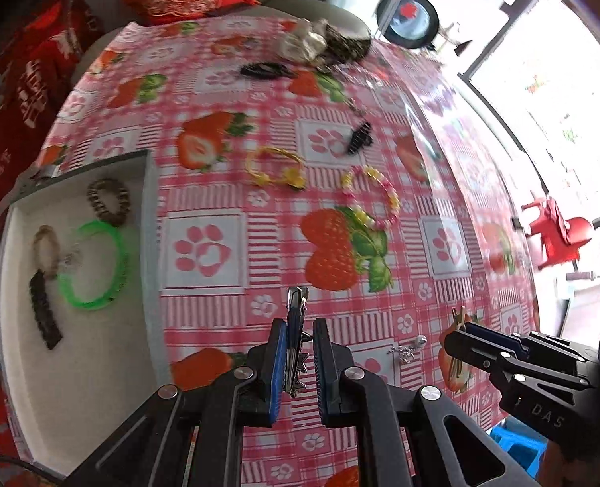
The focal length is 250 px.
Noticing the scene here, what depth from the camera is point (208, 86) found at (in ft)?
0.844

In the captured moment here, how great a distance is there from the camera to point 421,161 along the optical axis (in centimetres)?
28.1

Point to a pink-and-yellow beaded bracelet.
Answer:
[373, 197]

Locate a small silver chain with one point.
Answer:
(407,350)

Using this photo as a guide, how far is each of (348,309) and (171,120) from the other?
0.897 feet

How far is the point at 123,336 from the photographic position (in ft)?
0.487

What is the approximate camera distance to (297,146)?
9.63 inches

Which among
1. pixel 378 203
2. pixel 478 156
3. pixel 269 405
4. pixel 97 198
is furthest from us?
pixel 478 156

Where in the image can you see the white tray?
[78, 368]

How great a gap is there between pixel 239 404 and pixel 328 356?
4.0 cm

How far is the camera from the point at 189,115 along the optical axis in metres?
0.235

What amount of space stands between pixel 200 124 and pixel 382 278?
0.247 metres

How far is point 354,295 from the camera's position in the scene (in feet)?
0.669

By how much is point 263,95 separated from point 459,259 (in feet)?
1.009

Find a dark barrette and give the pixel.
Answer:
(46,313)

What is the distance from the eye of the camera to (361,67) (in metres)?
0.343

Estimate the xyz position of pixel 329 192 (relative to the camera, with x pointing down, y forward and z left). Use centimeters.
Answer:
(-5.0, 23.3, -2.9)

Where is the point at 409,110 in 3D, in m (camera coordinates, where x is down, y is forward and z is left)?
(-0.213, 0.321, -0.170)

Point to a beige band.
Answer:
(46, 249)

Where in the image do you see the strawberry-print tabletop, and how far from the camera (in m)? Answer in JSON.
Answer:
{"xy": [217, 213], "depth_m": 0.203}

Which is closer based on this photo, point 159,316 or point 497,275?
point 159,316

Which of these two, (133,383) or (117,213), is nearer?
(133,383)

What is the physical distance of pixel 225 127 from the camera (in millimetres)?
237
